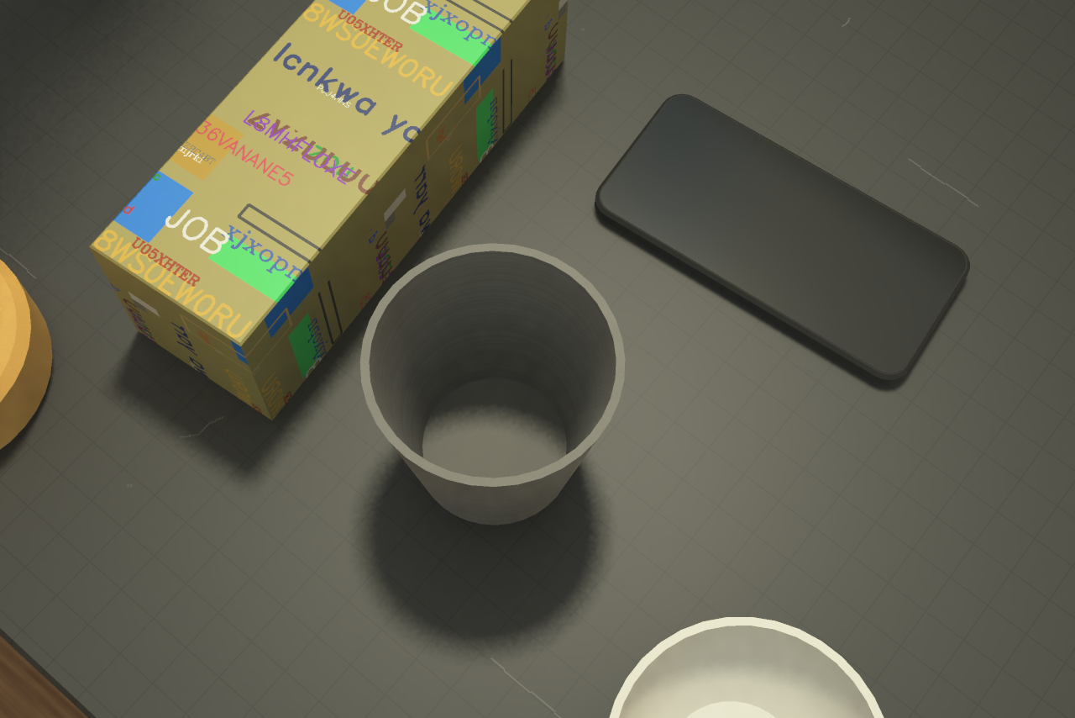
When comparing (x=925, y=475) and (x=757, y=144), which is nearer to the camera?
(x=925, y=475)

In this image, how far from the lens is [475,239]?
57.9 cm

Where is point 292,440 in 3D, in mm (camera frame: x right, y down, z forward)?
(-95, 31, 542)

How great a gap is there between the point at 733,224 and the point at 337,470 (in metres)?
0.19

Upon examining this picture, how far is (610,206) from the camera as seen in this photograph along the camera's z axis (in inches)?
22.72

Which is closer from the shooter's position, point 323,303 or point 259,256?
point 259,256

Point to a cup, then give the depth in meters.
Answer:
(492, 377), 0.549 meters

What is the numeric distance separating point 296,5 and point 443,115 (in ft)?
0.45

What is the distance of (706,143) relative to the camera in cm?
59.0

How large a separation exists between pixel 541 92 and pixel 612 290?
0.327 ft

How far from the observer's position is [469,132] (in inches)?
22.10

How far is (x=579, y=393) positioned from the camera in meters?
0.52

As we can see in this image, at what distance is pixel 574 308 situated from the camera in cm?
48.9

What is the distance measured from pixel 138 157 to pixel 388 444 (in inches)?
6.66

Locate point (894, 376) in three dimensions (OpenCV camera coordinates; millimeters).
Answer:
(140, 7, 550)

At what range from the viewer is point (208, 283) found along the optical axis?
48.8 cm

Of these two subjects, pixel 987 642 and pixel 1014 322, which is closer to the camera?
pixel 987 642

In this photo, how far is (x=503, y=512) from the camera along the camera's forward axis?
501 mm
